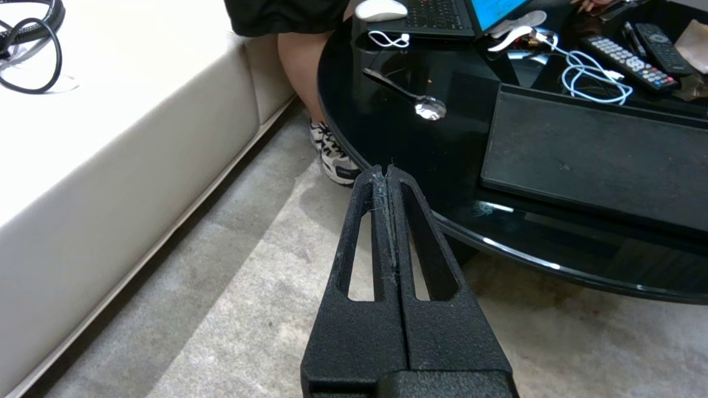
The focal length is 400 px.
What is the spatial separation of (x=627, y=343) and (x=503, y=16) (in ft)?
2.431

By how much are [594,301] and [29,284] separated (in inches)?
43.06

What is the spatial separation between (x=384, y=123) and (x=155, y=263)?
733 mm

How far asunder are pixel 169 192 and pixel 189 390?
41.7cm

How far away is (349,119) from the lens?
0.644 meters

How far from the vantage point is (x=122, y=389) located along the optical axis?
79.7cm

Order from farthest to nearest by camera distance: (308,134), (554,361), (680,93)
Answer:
(308,134) → (554,361) → (680,93)

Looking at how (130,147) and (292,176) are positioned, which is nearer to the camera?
(130,147)

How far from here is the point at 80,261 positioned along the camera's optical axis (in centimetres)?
68.6

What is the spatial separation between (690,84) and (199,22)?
3.463 feet

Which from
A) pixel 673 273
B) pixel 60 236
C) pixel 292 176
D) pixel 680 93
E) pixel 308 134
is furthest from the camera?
pixel 308 134

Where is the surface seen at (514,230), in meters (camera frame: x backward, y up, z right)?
(-0.476, -0.039, 0.193)

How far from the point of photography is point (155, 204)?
0.833 metres

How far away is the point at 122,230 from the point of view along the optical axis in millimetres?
761

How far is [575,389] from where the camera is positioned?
0.768 m

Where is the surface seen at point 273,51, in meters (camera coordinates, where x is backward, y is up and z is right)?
(-1.106, 0.410, -0.225)

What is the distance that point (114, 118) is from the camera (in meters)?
0.691

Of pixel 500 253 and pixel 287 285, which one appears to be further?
pixel 287 285

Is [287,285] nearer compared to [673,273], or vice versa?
[673,273]

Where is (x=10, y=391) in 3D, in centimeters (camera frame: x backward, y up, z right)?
(-65.9, -32.6, -58.4)

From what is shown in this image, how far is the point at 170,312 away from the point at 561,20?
1.127 m

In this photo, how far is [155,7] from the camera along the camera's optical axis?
1.041 metres

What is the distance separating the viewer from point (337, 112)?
661mm
